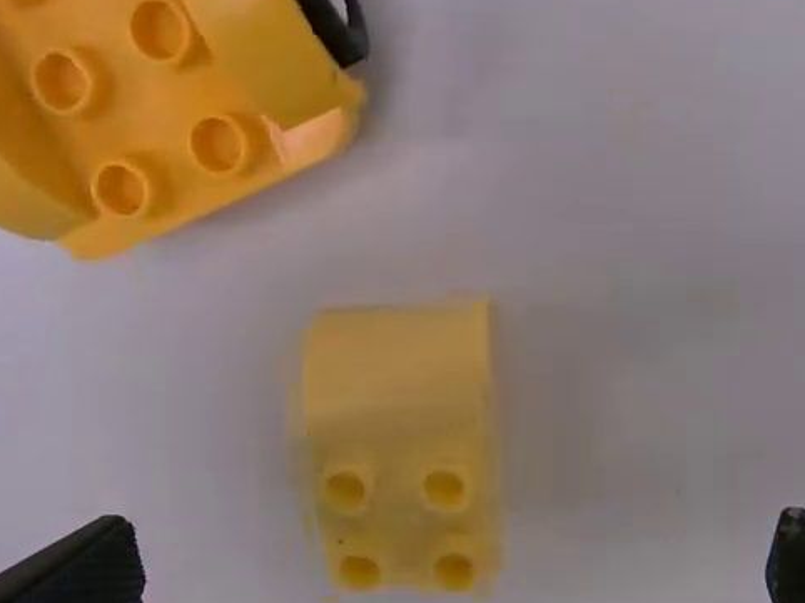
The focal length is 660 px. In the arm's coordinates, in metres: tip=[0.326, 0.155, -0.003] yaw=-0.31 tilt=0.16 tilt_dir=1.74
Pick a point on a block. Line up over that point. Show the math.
Block: pixel (396, 445)
Where the gripper would land: (458, 503)
Gap right in the image ≈ -0.009 m
Gap up in the image ≈ 0.010 m
Image right, in the arm's axes = (cos(yaw), sin(yaw)) = (cos(-0.31), sin(-0.31)) = (0.952, -0.305)
Image up, in the arm's axes = (-sin(yaw), cos(yaw)) = (0.305, 0.952)
Move = gap right × image right + gap up × image up = -0.009 × (0.952, -0.305) + 0.010 × (0.305, 0.952) = (-0.006, 0.012) m
New position = tip + move = (0.326, 0.155) + (-0.006, 0.012) = (0.320, 0.167) m
Distance to move = √((-0.006)² + 0.012²) = 0.013 m
Lined up already (within 0.02 m)? 0.013 < 0.02, so yes
